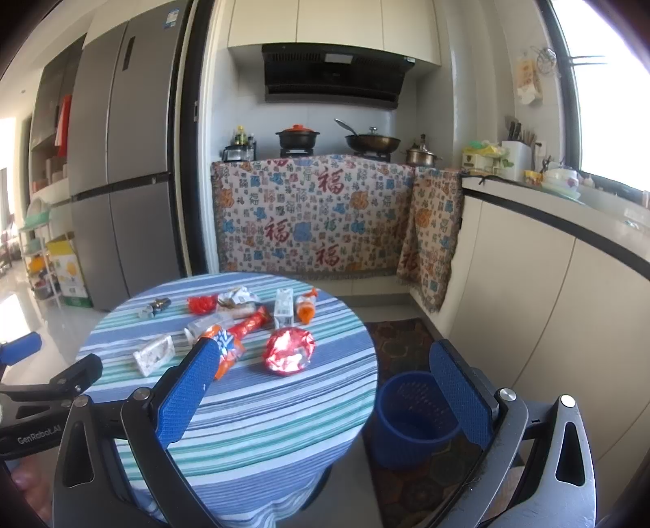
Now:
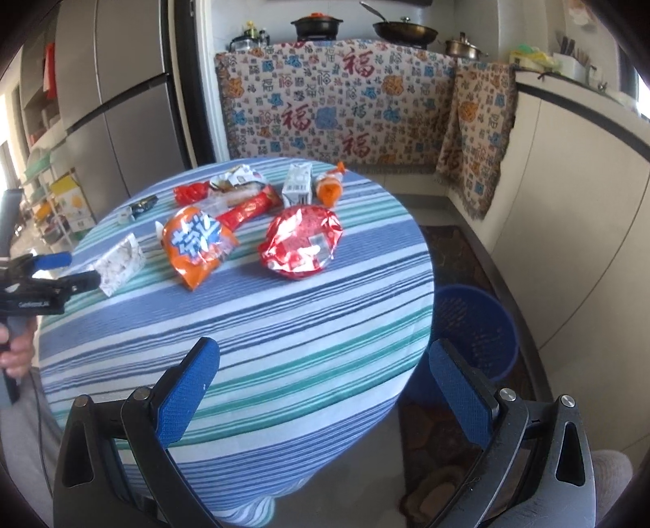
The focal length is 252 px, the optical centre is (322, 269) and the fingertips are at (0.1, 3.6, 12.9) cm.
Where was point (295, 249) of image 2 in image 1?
[286, 356]
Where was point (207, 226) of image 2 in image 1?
[226, 338]
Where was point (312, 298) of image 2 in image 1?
[297, 387]
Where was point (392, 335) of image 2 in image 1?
[347, 407]
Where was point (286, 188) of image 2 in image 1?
[276, 312]
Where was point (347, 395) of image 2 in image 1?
[321, 439]
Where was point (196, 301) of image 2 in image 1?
[220, 387]
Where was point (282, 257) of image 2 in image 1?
[278, 362]
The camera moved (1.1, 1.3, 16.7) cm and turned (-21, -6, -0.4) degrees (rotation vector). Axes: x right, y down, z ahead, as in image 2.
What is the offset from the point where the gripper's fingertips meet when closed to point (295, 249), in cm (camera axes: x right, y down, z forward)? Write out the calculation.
Same point in image 1: (286, 356)
Lens distortion: too large to triangulate
Depth by eye: about 26.3 cm
Right of the camera = (x - centre x) * depth / focal length = (295 - 322) * 26.3 / 252 = -2.8 cm
Down from the camera = (y - centre y) * depth / focal length = (249 - 269) * 26.3 / 252 = -2.1 cm
From the fingertips = (right, down, depth) - fingertips = (-2.8, -2.1, 26.3) - (0.1, 3.6, 12.9) = (-2.9, -5.7, 13.4) cm
Would the fingertips close on that exact spot? no
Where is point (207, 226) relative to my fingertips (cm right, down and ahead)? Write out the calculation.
Same point in image 1: (226, 338)
Lens distortion: small
Without the rotation = (226, 338) rotated by (21, 6, 0.4) degrees = (258, 243)
Disparity in x = 258 - 207 = 51 px
Pixels from centre = 258 - 322 = -64 px
Depth = (focal length * move right - pixels from centre * move ahead) / disparity = (252 * 1.1 - (-64) * 16.7) / 51 = (277.2 - (-1068.8)) / 51 = 1346 / 51 = 26.4 cm
Right of the camera: about -13.1 cm
Down from the camera: about -4.9 cm
From the fingertips = (right, down, depth) - fingertips = (-13.1, -4.9, 26.4) - (0.1, 3.6, 12.9) = (-13.2, -8.5, 13.5) cm
Would the fingertips close on that exact spot? no
